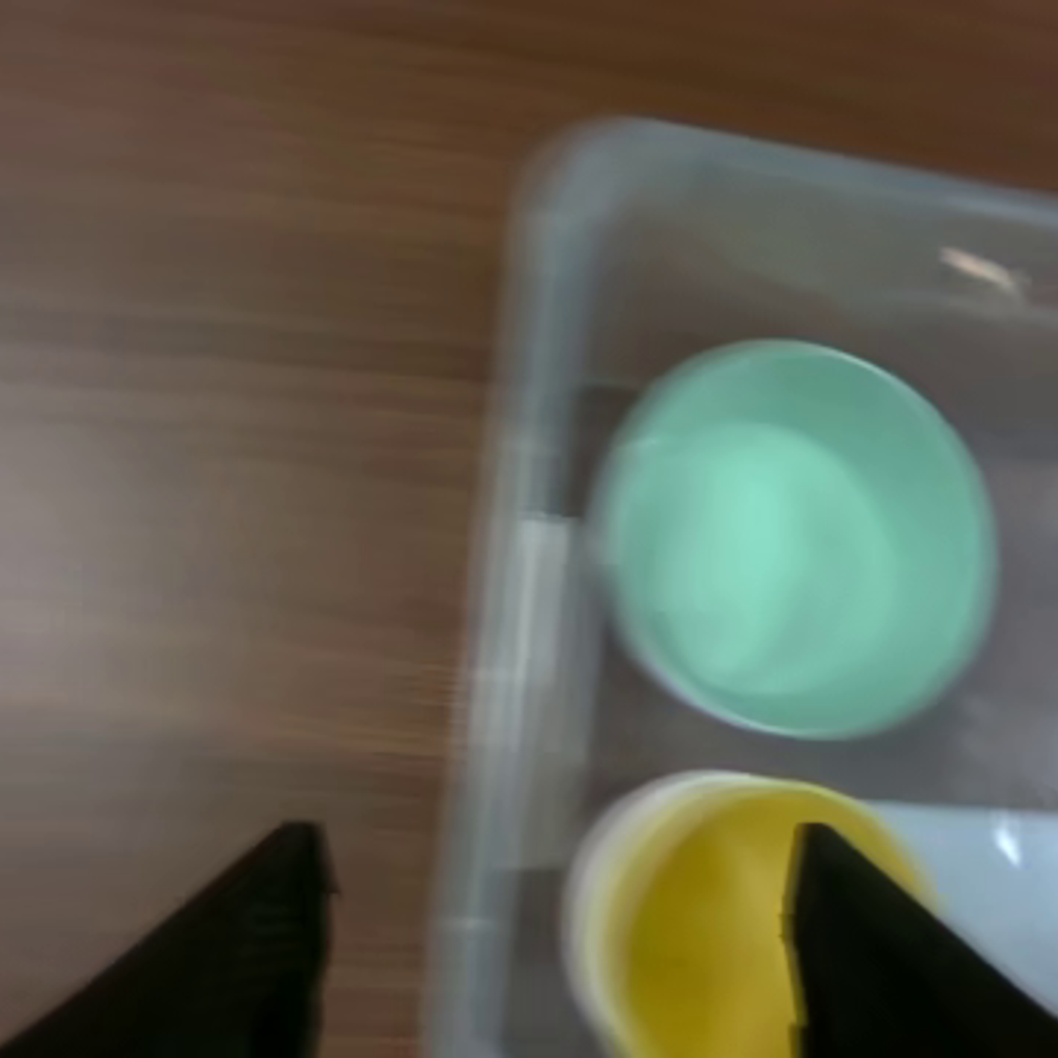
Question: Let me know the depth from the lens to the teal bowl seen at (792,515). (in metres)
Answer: 0.335 metres

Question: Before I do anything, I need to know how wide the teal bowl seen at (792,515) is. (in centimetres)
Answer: 12.2 centimetres

